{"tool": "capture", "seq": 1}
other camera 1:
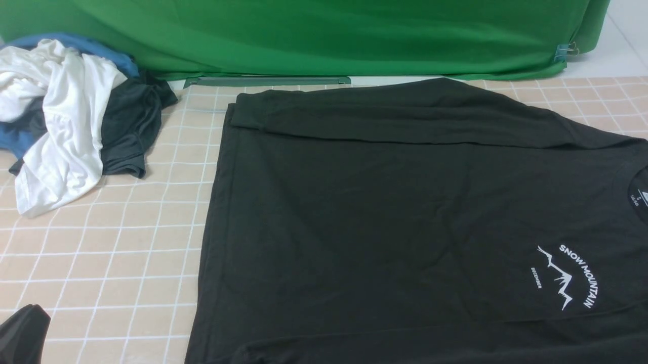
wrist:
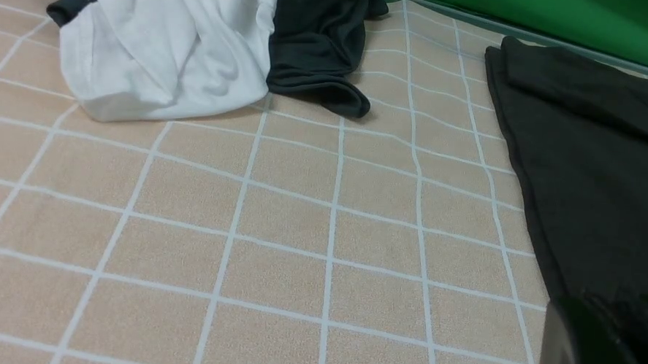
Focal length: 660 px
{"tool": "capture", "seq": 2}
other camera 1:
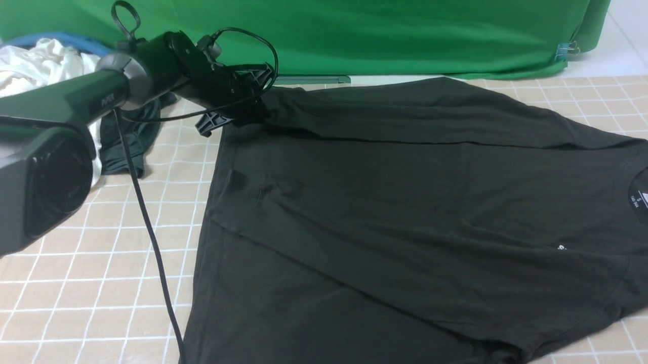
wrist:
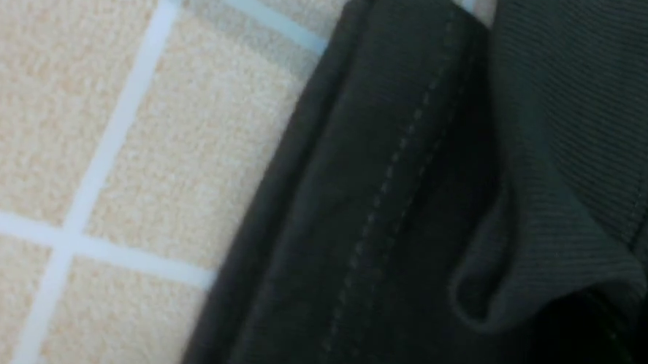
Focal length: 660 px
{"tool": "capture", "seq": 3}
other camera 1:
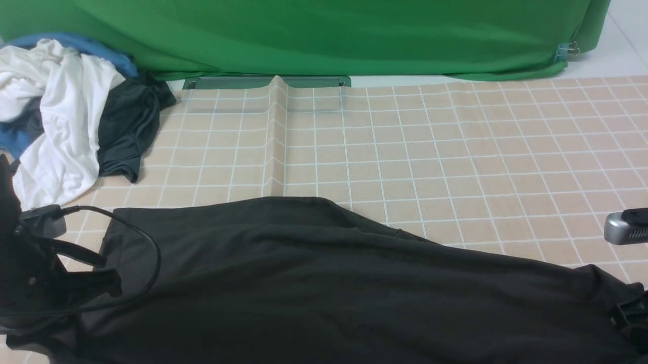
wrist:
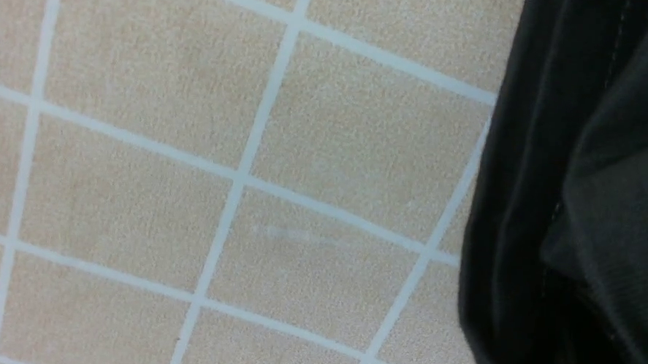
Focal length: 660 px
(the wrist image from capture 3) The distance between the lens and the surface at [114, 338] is 20.2 cm.
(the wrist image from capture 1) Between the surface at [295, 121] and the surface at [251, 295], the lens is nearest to the surface at [251, 295].
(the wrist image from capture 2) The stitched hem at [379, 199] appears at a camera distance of 12.8 cm.
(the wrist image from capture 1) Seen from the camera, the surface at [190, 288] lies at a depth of 28.4 cm.
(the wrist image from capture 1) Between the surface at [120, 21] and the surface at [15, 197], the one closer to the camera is the surface at [15, 197].
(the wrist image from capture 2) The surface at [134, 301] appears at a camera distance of 11.0 cm.
